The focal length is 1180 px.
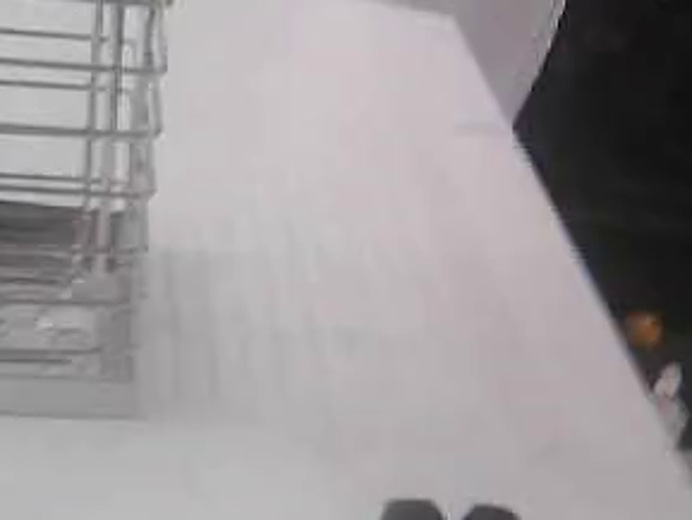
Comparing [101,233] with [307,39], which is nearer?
[101,233]

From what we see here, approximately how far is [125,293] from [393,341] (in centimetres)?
10.6

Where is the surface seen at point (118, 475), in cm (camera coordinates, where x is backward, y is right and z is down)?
(-38.4, -7.2, 6.8)

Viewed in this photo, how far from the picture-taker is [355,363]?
1.503 feet

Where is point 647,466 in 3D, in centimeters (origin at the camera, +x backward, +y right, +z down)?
(-44.2, 11.5, 7.9)

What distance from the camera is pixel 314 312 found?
18.89 inches

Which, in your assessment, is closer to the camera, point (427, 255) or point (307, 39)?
point (427, 255)

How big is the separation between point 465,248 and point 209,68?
7.57 inches

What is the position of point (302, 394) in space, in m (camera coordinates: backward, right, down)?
(-0.436, -0.016, 0.049)

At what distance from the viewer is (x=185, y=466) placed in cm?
39.3

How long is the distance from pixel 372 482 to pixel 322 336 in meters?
0.080

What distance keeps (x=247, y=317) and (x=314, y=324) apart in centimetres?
2.7

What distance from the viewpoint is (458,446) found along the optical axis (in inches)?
16.85

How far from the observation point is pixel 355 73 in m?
0.691

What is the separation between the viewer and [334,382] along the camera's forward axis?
1.462 feet

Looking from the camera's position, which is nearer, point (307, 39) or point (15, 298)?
point (15, 298)

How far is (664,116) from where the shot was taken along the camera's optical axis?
2.232m

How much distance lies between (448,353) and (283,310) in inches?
2.70

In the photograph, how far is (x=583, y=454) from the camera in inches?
17.32

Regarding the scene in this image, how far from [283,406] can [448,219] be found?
173mm

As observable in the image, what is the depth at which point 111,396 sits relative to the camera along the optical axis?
0.409 m
